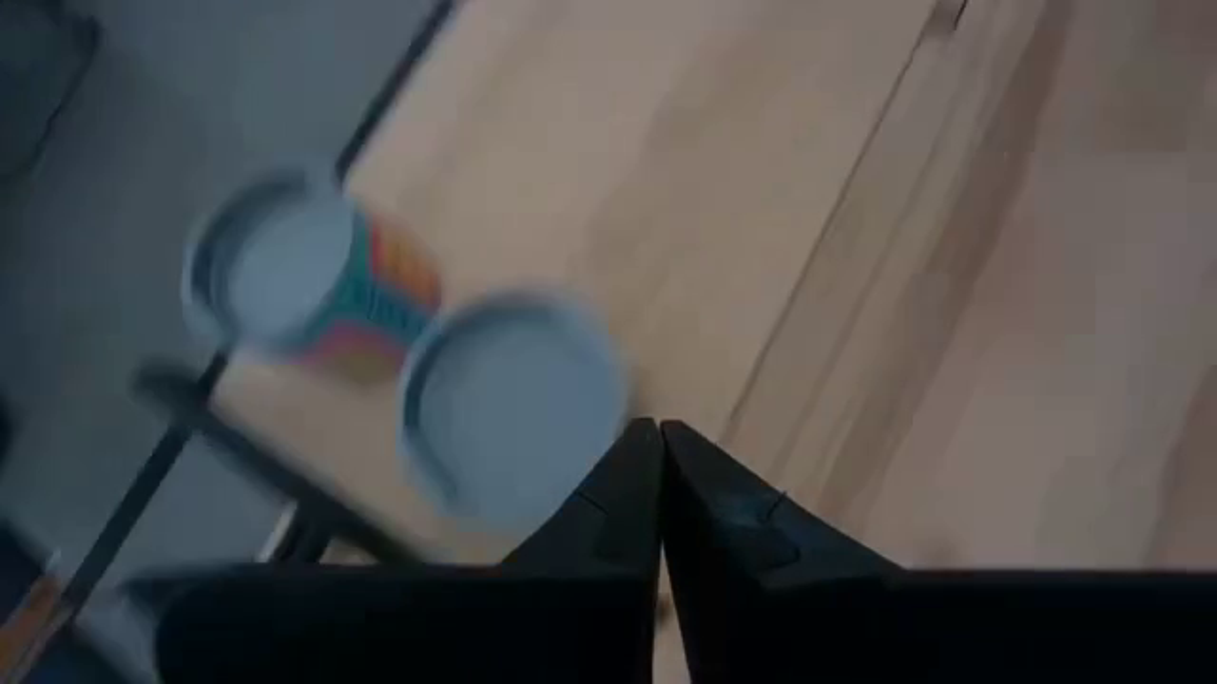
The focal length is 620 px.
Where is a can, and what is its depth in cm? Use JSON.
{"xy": [310, 282], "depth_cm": 19.1}
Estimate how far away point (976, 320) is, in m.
0.335
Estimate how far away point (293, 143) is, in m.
1.675
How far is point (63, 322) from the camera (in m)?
1.677
